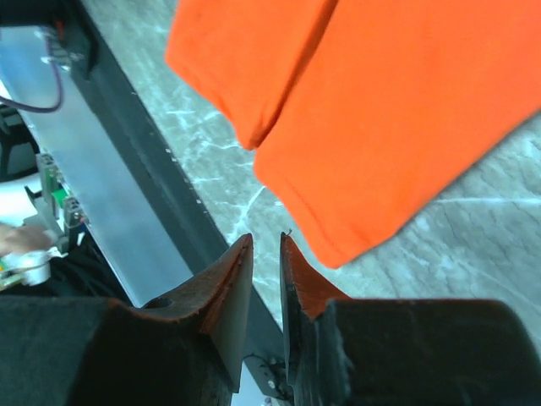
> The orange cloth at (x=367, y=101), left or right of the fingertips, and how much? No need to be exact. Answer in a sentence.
The side offset from the fingertips to the orange cloth at (x=367, y=101) works out to 5 cm to the right.
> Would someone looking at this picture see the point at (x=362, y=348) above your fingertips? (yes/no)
No.
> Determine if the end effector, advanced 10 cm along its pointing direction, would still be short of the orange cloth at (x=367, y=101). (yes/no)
No
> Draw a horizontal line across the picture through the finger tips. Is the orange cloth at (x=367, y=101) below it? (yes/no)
No.
